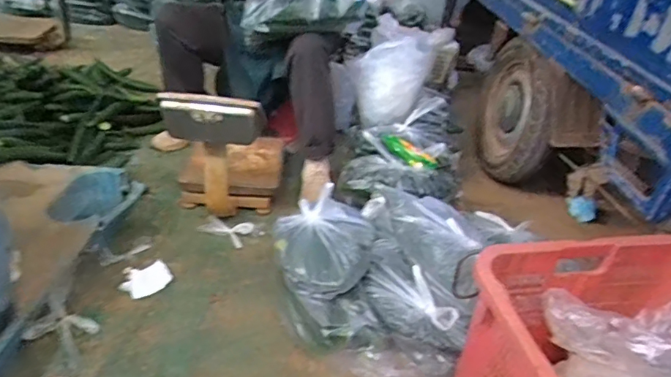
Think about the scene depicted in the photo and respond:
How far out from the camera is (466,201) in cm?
162.1

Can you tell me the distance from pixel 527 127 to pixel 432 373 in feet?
2.655

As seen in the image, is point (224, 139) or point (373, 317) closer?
point (373, 317)

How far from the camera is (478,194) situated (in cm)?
159.5

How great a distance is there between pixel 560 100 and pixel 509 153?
298mm

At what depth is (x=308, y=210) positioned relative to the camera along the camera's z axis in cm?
110.6

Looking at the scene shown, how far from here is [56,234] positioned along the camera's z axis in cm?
102.5

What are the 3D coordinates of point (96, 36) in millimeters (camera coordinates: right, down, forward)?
(-1177, -746, 2419)

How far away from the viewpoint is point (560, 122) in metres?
1.236

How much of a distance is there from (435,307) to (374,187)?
403mm

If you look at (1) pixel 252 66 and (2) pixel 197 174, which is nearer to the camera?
(2) pixel 197 174

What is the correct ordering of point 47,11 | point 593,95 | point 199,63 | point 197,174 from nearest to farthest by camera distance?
1. point 593,95
2. point 197,174
3. point 199,63
4. point 47,11

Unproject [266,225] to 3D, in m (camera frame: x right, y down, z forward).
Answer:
(-0.187, 0.101, 1.334)

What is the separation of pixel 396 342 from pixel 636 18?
0.818 m

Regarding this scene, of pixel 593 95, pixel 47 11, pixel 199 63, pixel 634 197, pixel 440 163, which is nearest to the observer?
pixel 634 197

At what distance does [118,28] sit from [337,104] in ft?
4.667

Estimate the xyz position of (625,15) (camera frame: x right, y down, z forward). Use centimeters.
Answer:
(61.4, -36.7, 106.8)

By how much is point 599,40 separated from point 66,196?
1306 mm

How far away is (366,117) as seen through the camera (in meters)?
1.498

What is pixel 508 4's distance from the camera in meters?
1.494

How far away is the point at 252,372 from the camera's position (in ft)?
3.128

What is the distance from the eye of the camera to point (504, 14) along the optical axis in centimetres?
153.2
